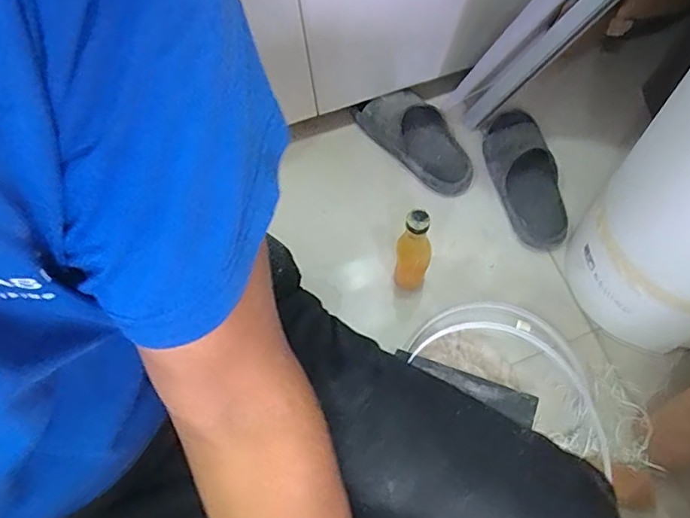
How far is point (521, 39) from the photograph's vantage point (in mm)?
852

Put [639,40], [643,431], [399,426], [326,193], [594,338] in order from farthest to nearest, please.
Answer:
[639,40], [326,193], [594,338], [643,431], [399,426]

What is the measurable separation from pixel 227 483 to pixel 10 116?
0.247m

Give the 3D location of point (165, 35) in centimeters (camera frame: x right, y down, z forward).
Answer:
(-5.4, -6.7, 16.6)

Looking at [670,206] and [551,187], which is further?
[551,187]

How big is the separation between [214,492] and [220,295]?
163mm

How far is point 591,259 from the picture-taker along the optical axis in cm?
75.8

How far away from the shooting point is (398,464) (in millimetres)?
361

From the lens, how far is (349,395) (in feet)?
1.265

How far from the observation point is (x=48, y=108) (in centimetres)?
16.5

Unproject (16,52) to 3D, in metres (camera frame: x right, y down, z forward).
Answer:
(-0.088, -0.056, 0.153)

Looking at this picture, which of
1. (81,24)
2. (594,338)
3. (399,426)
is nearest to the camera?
(81,24)

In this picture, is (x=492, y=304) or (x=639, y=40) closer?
(x=492, y=304)

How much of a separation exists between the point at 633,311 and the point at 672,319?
0.059m

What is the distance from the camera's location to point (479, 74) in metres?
0.955

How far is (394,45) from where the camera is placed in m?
0.944

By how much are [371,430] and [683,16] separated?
1023 millimetres

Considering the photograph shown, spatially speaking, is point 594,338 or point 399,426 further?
point 594,338

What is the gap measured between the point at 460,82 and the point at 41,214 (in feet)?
2.992

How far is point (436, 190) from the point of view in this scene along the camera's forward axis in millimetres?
923

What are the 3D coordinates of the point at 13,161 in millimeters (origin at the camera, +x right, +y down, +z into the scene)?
(-99, -29, 169)

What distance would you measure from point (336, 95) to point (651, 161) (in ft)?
1.586

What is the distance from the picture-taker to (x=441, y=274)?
886mm
